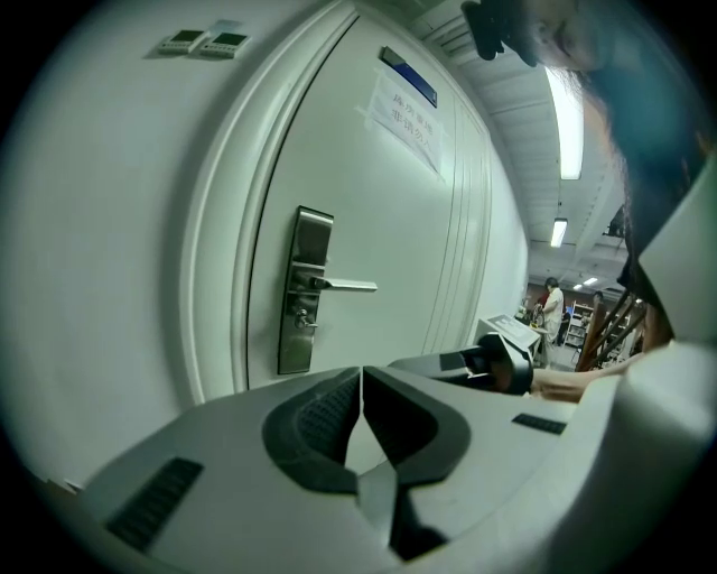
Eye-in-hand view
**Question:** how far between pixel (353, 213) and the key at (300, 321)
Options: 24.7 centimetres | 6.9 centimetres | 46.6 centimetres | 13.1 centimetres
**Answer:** 24.7 centimetres

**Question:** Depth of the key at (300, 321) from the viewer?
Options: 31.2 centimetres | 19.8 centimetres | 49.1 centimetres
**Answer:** 31.2 centimetres

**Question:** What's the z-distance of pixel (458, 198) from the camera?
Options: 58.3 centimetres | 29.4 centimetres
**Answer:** 58.3 centimetres

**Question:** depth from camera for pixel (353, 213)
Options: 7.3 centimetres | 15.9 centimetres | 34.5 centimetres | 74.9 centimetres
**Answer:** 34.5 centimetres

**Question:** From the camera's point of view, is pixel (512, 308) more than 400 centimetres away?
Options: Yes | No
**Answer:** No

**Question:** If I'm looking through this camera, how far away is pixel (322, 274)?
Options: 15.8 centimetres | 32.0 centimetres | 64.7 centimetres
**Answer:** 32.0 centimetres

